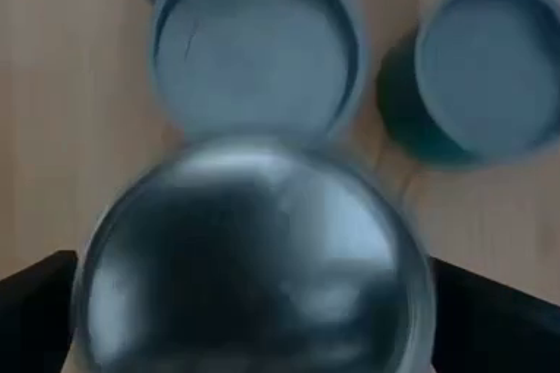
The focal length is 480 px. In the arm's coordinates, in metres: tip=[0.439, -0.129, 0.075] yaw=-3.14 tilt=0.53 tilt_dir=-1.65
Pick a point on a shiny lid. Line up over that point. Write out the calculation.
Shiny lid: pixel (252, 288)
Spot straight below the gripper: (254, 280)
Error right in the image ≈ -0.004 m
Error up in the image ≈ -0.002 m
Image right, in the arm's axes = (cos(yaw), sin(yaw)) = (cos(-3.14), sin(-3.14)) = (-1.000, -0.002)
Image up, in the arm's axes = (-sin(yaw), cos(yaw)) = (0.002, -1.000)
Move = error right × image right + error up × image up = -0.004 × (-1.000, -0.002) + (-0.002) × (0.002, -1.000) = (0.004, 0.002) m
New position = tip + move = (0.439, -0.129) + (0.004, 0.002) = (0.443, -0.127) m
Distance to move = √(0.004² + 0.002²) = 0.004 m
Already lined up (within 0.02 m)? 0.004 < 0.02, so yes
